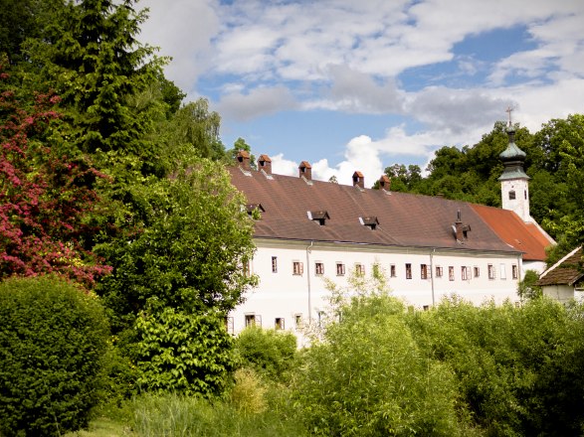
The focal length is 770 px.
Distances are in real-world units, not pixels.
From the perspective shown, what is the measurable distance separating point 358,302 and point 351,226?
1451cm

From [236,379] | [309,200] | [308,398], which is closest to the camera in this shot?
[308,398]

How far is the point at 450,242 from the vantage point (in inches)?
2031

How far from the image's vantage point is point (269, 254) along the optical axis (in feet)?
124

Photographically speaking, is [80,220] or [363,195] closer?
[80,220]

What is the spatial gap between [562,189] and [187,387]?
6029 cm

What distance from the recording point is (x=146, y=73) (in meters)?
20.9

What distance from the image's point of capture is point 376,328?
1848cm

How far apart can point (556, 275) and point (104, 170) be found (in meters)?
22.2

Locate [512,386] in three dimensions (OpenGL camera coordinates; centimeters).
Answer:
(647, -494, -2233)

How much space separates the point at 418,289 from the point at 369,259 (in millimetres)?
5278

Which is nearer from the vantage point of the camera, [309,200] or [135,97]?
[135,97]

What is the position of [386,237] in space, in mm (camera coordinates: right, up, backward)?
(5690, -1168, -46203)

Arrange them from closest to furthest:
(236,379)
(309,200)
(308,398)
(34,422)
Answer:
(34,422), (308,398), (236,379), (309,200)

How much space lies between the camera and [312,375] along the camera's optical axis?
55.9 feet

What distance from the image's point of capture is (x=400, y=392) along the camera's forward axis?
16741 mm

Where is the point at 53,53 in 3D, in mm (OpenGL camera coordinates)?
(-6224, 4324, -20414)

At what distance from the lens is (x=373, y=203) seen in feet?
162

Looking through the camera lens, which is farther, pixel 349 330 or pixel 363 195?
pixel 363 195

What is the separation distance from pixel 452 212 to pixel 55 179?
138ft

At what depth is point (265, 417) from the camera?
53.8 ft

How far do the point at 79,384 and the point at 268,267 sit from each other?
958 inches

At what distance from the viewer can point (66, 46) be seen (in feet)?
66.6
